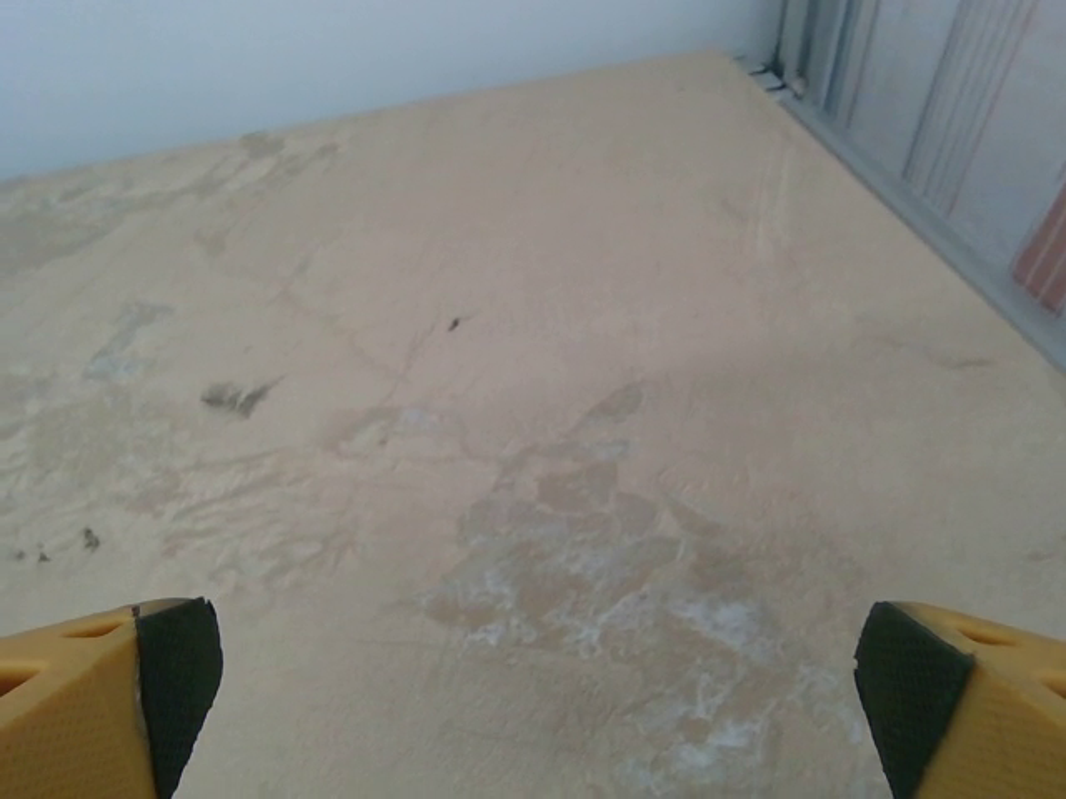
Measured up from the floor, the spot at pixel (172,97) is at 1.6 cm.
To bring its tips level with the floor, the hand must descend 10.1 cm.
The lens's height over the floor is 19.2 cm.
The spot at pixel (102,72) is 4.0 cm above the floor.
